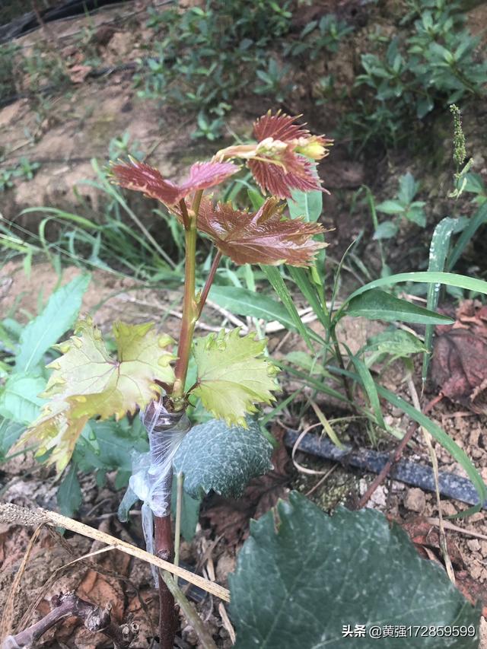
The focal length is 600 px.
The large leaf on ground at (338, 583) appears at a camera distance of 25.6 cm.
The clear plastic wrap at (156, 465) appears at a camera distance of 27.0 cm.
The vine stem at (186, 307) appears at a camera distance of 24.3 cm.
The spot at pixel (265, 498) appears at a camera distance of 39.8 cm.
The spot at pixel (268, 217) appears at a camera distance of 25.1 cm.
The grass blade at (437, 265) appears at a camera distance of 39.9 cm.
